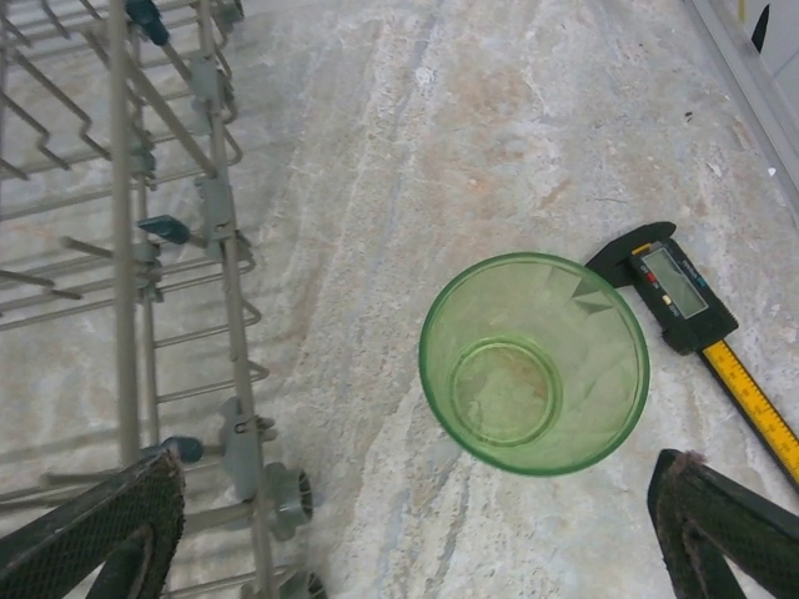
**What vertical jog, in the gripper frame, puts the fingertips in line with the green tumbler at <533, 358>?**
Move the gripper 7.2 cm down.

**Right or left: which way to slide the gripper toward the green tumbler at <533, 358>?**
I'm going with right.

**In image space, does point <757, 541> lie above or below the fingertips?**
In the photo, point <757, 541> is below the fingertips.

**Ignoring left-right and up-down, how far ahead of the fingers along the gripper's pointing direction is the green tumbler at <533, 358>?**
Around 15.6 cm to go.

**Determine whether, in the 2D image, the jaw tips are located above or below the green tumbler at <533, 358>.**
In the 2D image, the jaw tips are below the green tumbler at <533, 358>.

